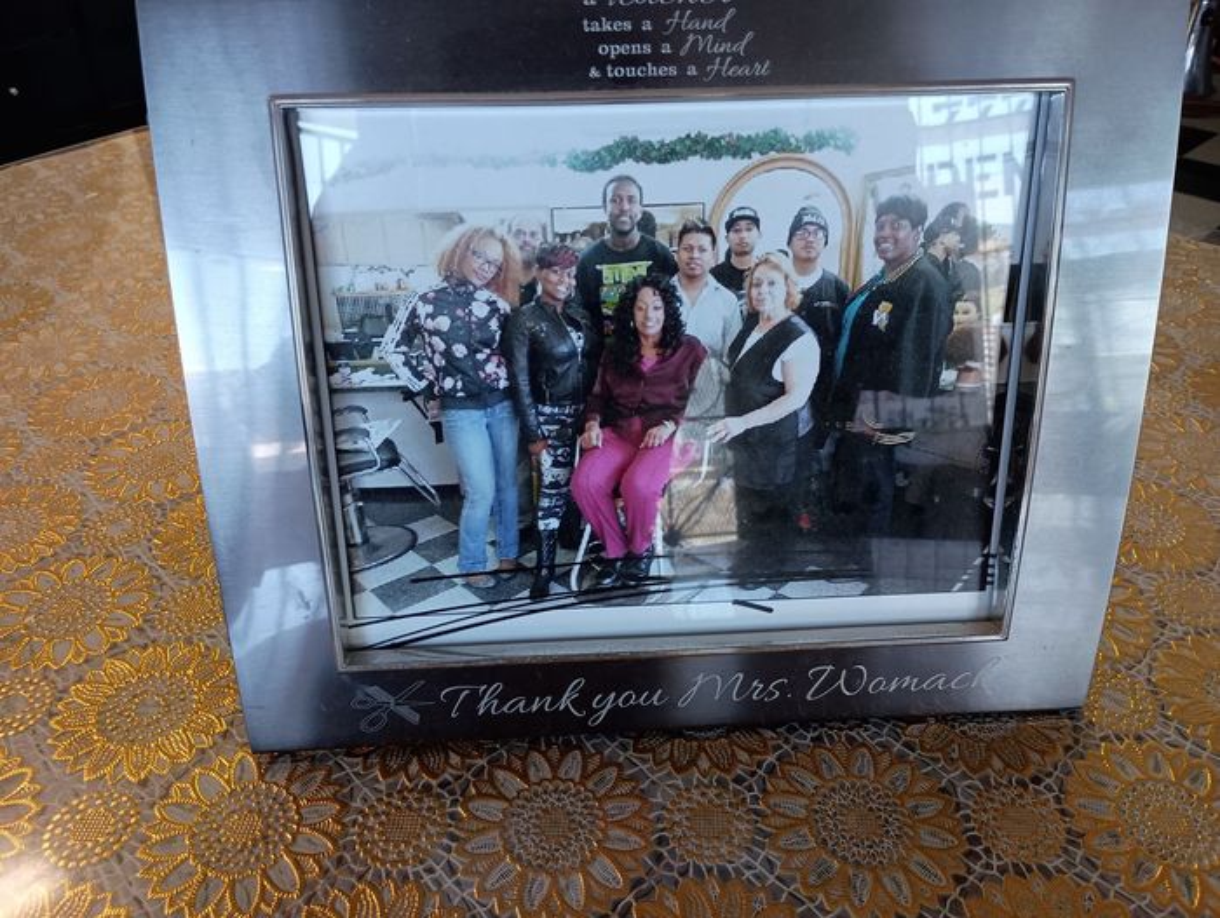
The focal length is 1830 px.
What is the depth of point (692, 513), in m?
0.45
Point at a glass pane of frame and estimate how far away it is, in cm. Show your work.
Pixel: (706, 425)
Edge pixels: (314, 394), (1041, 337)
Apparent span = √((1041 - 314)² + (394 - 337)²) = 729 px
True span ≈ 17.2 cm
Depth = focal length × true span / apparent span = 1830 × 17.2 / 729 = 43.2 cm
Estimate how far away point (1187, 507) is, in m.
0.55
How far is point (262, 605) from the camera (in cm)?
43.7
